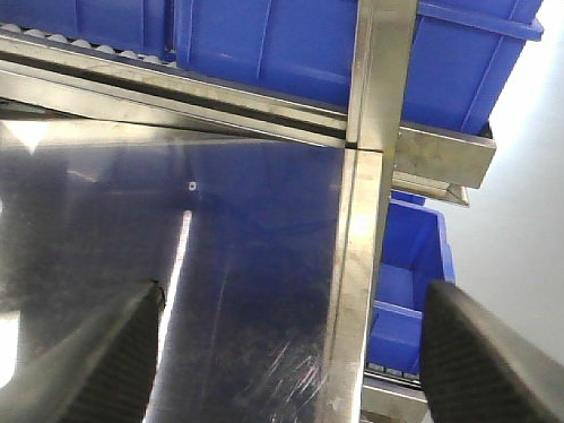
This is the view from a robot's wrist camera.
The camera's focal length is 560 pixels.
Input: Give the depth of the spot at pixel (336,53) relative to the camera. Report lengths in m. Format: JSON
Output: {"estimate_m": 0.726}
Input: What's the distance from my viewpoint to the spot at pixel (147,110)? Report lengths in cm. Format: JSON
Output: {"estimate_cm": 73.0}
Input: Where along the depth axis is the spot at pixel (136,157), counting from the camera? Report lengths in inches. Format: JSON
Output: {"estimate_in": 26.4}
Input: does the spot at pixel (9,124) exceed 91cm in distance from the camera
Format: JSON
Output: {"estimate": false}
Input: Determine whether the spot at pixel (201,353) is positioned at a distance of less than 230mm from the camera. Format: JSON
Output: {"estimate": false}
